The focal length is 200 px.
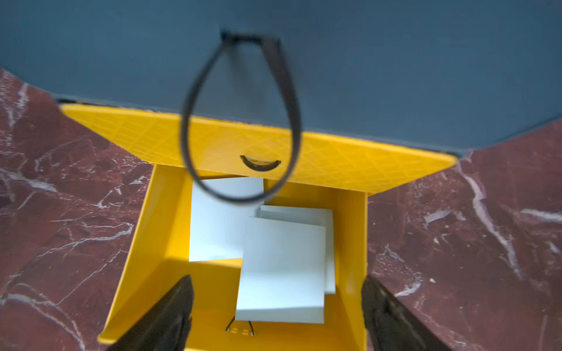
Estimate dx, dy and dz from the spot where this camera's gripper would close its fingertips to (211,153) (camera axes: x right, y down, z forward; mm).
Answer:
(-40, -62, 26)

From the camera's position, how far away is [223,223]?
0.675ft

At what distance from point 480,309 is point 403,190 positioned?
0.434ft

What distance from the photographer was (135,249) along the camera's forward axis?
6.09 inches

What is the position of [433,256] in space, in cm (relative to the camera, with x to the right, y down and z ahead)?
(17.5, 8.7, 21.9)

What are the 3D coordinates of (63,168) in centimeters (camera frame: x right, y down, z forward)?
(-24.9, -0.5, 23.0)

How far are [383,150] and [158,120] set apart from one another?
0.105 meters

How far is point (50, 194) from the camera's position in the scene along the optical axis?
0.221 metres

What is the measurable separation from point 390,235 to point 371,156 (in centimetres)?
16.7

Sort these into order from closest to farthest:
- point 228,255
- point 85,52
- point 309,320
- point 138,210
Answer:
point 85,52
point 309,320
point 228,255
point 138,210

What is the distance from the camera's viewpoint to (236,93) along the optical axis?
7.0cm

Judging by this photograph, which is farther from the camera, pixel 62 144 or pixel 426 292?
pixel 62 144

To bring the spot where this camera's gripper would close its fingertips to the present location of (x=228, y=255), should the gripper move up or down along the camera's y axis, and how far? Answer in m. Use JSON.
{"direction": "down", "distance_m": 0.027}

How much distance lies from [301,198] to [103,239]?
0.713 ft

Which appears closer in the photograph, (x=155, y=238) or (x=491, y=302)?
(x=155, y=238)

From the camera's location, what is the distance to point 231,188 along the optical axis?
21.5cm

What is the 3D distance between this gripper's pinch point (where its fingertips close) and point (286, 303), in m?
0.098

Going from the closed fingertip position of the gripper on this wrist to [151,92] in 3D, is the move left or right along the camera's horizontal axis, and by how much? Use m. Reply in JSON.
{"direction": "left", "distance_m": 0.048}

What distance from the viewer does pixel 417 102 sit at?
0.206 feet

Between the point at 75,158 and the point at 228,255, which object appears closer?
the point at 228,255

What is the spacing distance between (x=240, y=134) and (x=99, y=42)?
0.054 m

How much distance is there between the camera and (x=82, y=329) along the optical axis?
0.615 ft

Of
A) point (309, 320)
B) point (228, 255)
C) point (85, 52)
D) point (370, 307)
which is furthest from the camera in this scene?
point (228, 255)

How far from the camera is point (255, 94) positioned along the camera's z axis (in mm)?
69

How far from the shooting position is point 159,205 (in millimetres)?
179

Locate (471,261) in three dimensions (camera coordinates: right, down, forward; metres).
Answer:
(0.218, 0.092, 0.219)

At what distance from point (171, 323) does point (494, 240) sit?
0.328 meters
